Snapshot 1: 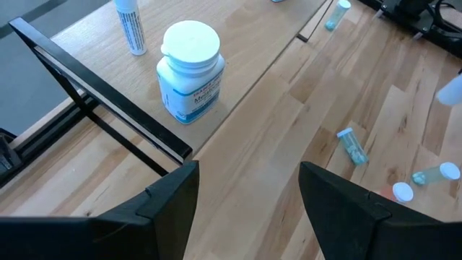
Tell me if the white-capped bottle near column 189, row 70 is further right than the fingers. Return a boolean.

False

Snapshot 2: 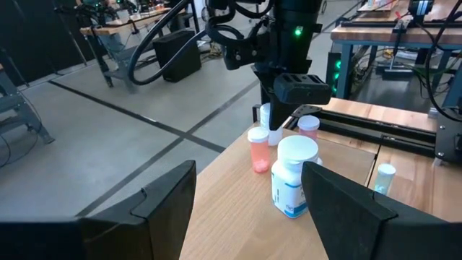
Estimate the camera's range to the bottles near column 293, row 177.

23.0cm

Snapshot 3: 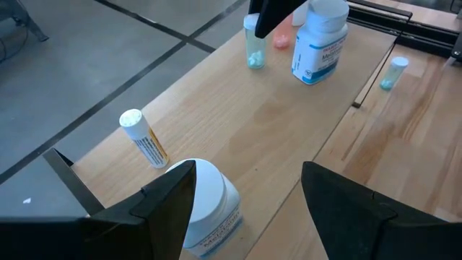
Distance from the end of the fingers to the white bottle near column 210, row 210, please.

3.5cm

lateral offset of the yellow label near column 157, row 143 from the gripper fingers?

Left by 7.9cm

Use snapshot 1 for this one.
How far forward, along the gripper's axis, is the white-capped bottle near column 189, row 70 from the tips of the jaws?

7.1cm

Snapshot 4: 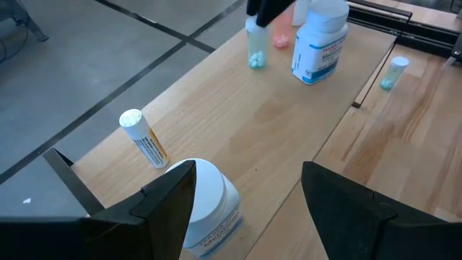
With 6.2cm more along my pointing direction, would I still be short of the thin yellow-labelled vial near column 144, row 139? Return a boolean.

True

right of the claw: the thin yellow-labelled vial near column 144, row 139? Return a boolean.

False

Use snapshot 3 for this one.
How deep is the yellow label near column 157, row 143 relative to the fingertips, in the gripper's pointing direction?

9.8cm

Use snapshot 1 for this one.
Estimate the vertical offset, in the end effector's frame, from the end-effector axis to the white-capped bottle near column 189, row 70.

Up by 4.0cm

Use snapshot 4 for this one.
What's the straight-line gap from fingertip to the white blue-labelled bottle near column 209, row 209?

3.5cm

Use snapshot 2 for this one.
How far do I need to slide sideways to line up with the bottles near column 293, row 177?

Right by 4.9cm

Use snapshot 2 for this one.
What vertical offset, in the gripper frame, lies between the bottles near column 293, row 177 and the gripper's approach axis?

Down by 6.5cm

